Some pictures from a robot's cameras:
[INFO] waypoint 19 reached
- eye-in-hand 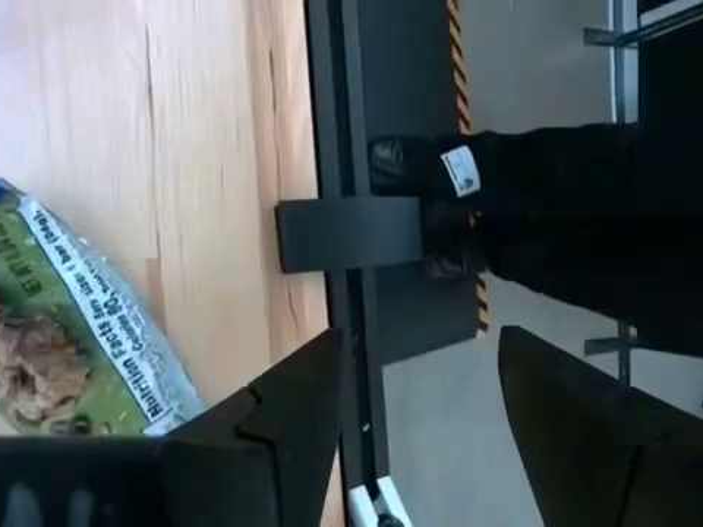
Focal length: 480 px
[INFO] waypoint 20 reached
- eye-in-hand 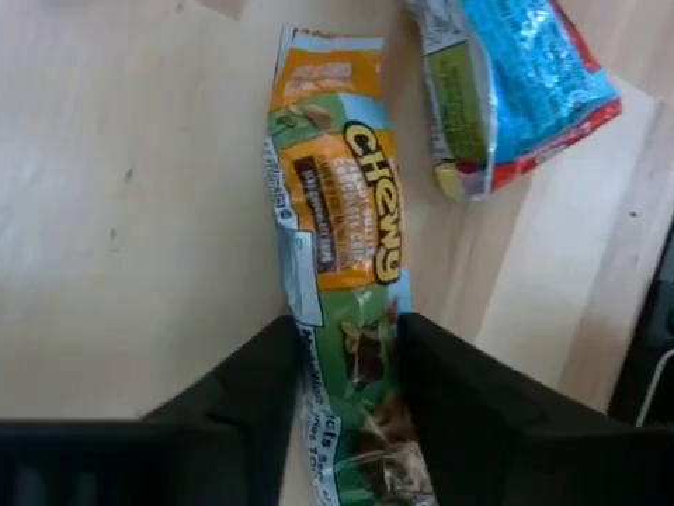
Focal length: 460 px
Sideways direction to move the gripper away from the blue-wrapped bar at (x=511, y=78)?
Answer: left
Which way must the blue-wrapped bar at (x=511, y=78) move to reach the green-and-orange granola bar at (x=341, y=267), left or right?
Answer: left
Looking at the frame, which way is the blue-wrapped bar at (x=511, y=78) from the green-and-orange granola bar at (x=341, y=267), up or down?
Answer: up
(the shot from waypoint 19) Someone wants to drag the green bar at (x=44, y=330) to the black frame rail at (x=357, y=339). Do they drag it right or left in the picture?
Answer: right
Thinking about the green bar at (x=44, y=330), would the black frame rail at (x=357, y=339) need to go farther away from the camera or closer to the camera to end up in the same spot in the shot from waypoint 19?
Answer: closer
